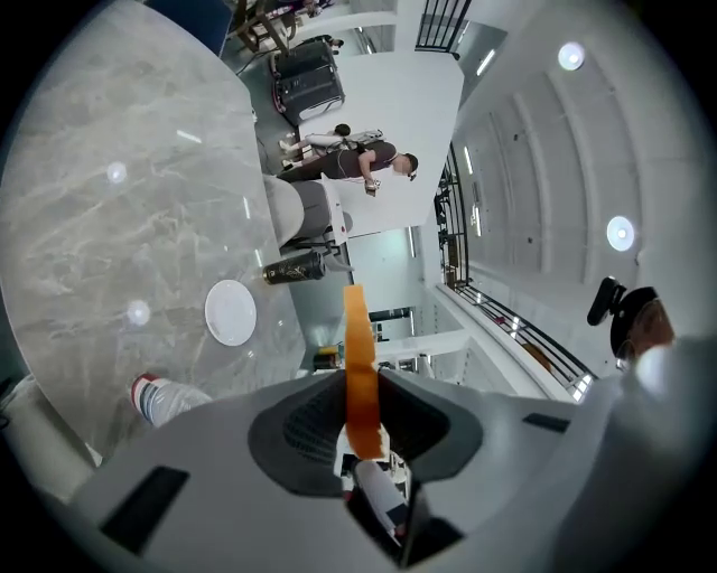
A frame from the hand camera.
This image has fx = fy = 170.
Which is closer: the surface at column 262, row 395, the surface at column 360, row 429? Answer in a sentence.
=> The surface at column 262, row 395 is the nearer one.
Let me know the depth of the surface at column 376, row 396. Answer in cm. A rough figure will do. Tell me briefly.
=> Estimated at 9 cm.
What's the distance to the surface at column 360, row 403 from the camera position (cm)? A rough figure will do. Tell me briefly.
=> Approximately 9 cm.
